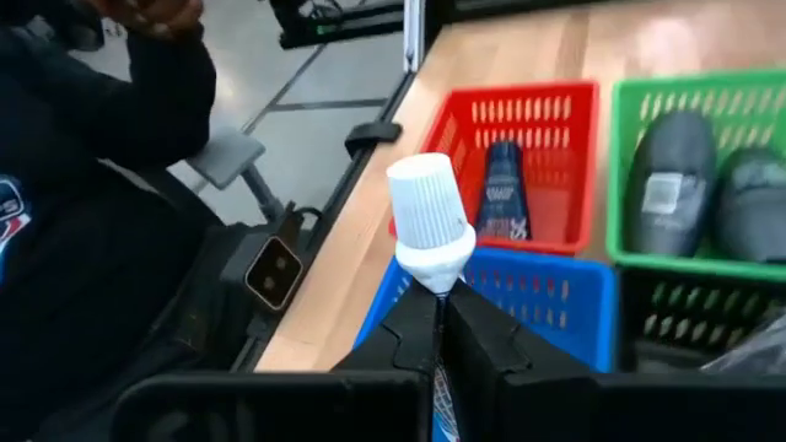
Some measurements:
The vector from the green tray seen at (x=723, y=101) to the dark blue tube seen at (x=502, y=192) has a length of 0.149 metres.
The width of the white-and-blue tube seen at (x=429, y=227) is 0.017 metres.
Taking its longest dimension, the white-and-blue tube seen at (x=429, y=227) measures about 0.034 metres.
